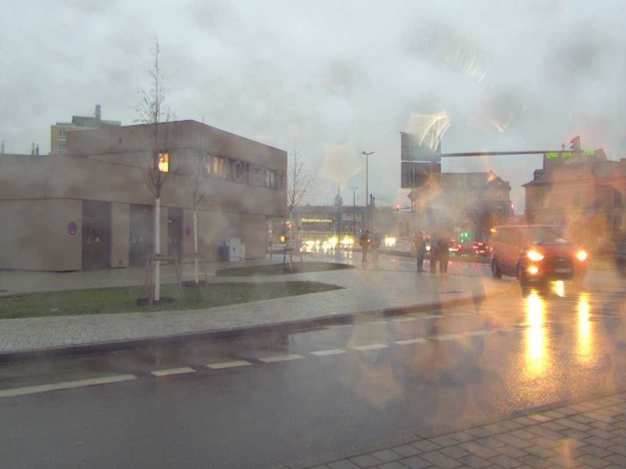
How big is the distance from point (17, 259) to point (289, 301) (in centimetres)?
1592

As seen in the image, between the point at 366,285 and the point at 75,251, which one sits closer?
the point at 366,285

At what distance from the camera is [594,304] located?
18.7m

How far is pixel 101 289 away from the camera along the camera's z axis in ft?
56.6

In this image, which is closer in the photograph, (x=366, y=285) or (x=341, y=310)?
(x=341, y=310)

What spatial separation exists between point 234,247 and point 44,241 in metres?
13.3

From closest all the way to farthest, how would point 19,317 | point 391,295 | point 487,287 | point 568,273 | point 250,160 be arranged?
1. point 19,317
2. point 391,295
3. point 487,287
4. point 568,273
5. point 250,160

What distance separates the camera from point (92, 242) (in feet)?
76.4

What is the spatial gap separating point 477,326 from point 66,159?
18.8 m

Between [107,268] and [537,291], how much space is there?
623 inches

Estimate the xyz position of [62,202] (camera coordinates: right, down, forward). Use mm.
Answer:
(-10047, -1224, 22419)

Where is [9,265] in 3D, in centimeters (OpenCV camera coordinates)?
(-1272, 126, 2339)

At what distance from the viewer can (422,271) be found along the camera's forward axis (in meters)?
22.5

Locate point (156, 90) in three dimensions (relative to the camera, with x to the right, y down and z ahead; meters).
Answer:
(-3.65, -3.23, 13.14)

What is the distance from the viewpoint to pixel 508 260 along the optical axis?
20770 mm

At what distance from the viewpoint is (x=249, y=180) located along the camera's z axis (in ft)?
123

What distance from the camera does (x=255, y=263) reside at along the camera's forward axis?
28.6m

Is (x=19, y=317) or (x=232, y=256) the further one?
(x=232, y=256)

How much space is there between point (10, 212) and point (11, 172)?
163 cm

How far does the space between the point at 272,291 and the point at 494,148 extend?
16545 millimetres

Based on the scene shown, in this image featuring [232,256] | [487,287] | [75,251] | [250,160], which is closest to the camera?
[487,287]

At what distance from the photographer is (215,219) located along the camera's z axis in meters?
33.7

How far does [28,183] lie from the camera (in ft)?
75.2
